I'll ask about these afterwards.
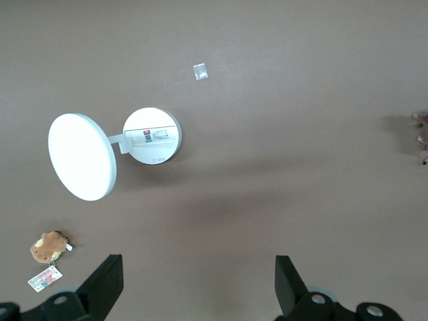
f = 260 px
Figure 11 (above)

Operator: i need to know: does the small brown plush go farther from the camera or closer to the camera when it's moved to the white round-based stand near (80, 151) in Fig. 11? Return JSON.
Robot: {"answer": "closer"}
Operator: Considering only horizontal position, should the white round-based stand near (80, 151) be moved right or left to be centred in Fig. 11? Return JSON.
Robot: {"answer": "right"}
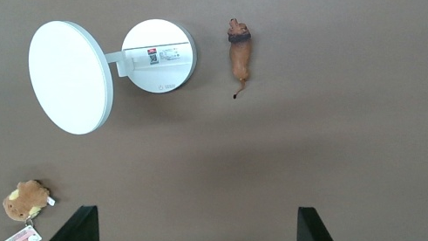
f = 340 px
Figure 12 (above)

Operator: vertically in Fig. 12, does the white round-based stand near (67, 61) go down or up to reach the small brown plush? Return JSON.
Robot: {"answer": "down"}
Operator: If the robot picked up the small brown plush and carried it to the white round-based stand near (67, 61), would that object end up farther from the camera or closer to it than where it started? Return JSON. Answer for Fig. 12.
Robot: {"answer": "closer"}
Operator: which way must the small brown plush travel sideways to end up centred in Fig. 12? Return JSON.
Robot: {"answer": "right"}
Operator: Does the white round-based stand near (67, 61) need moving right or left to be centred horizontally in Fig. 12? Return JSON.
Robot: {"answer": "right"}
